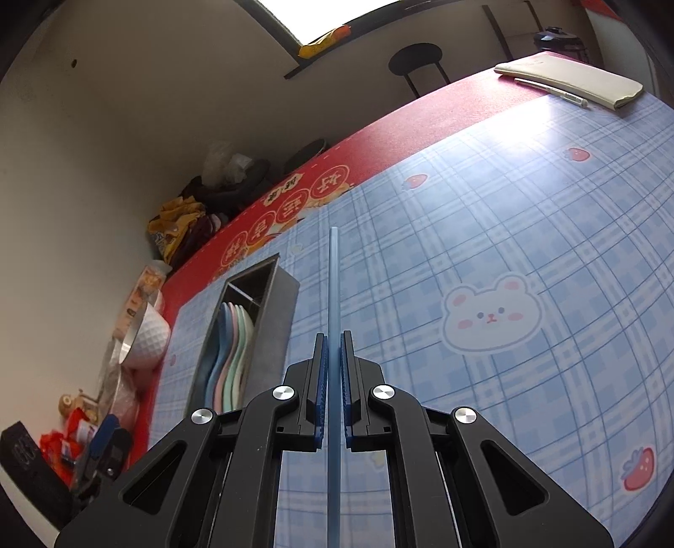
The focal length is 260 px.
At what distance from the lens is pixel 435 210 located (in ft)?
0.70

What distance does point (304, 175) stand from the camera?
458mm

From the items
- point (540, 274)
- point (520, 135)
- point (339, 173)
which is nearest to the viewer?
point (540, 274)

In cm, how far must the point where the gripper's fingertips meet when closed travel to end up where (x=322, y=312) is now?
9.9

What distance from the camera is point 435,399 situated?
0.13 metres

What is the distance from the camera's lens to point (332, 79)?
0.87 m

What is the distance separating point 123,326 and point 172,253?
0.982ft

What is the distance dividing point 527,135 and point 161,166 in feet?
4.83

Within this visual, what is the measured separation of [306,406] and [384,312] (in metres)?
0.12

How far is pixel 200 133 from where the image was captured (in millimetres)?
983

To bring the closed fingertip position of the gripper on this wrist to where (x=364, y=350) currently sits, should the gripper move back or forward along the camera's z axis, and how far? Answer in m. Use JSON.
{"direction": "forward", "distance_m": 0.051}

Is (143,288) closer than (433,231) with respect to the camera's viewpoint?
No

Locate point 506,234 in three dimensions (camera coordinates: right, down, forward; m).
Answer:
(0.126, -0.033, 0.156)

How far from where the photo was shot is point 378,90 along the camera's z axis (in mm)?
903

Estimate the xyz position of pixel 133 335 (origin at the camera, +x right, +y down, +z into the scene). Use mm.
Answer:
(-454, 125, 456)

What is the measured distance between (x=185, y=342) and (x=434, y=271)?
394 millimetres

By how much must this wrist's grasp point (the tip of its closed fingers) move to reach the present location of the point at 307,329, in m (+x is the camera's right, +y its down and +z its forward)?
(-0.023, 0.007, 0.096)

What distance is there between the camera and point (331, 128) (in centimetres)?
103.3

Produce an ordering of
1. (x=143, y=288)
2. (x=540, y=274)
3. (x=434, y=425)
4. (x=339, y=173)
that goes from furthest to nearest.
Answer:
(x=143, y=288) → (x=339, y=173) → (x=540, y=274) → (x=434, y=425)

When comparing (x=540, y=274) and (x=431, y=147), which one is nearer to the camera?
(x=540, y=274)

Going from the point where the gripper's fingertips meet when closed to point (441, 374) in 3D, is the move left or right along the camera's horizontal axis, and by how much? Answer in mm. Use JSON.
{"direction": "right", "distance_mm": 63}

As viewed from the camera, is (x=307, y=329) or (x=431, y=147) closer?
(x=307, y=329)

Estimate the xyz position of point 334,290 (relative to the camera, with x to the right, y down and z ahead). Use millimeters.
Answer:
(1, 6, 153)

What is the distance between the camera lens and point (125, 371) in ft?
1.22

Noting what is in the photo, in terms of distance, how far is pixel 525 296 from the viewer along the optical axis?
0.13 metres

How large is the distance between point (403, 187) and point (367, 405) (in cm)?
23.8

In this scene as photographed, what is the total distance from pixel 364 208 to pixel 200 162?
3.878 ft
